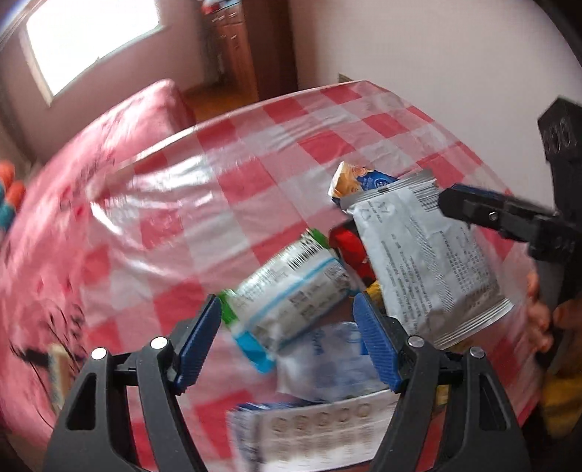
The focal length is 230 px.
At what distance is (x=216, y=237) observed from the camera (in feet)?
0.720

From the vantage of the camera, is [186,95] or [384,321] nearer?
[384,321]

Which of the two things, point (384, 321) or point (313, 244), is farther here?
point (313, 244)

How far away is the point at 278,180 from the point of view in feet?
0.821

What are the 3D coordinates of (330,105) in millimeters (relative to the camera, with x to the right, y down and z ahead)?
(65, -213, 327)

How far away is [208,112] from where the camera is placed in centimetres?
155.6

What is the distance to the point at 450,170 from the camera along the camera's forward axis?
0.799ft

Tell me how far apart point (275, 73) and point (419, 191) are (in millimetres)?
1495

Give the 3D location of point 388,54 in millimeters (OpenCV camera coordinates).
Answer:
(380, -698, 606)

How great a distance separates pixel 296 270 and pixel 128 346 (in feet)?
0.611

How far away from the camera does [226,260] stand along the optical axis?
0.675ft

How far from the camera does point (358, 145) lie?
0.898 ft

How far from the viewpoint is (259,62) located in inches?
43.99

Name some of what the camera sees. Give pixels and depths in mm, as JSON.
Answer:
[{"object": "blue-and-green packet", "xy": [291, 292], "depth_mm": 151}]

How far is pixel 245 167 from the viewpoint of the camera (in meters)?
0.266

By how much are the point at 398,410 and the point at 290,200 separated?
0.695 ft

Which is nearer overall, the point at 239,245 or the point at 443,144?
the point at 239,245

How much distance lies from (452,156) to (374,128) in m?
0.126
